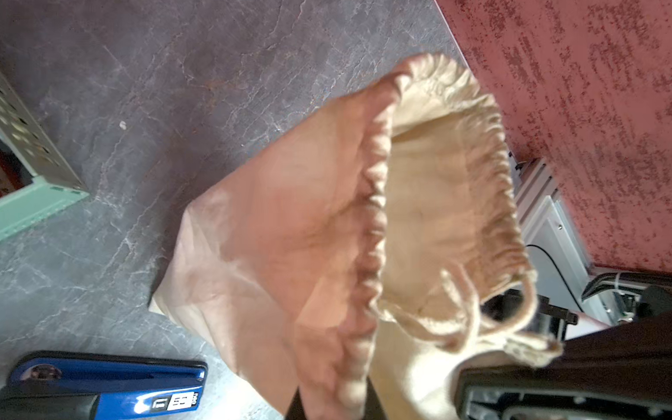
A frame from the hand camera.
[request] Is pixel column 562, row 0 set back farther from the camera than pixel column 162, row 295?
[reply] Yes
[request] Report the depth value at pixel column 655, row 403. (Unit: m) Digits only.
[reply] 0.072
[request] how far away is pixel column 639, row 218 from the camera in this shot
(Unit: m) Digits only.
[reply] 0.518
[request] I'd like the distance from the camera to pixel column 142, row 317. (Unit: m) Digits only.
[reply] 0.289
